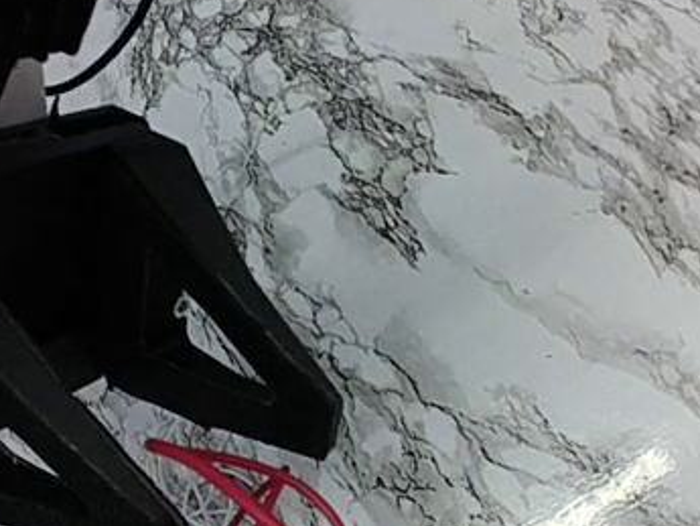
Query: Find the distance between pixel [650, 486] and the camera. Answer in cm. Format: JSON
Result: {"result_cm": 27.4}
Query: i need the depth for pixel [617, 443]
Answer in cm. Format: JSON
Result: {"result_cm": 28.5}
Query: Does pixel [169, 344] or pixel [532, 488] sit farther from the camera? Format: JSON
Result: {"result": "pixel [532, 488]"}
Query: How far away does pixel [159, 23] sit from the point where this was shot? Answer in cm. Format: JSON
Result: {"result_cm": 46.7}
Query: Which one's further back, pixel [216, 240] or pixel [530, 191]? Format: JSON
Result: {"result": "pixel [530, 191]"}
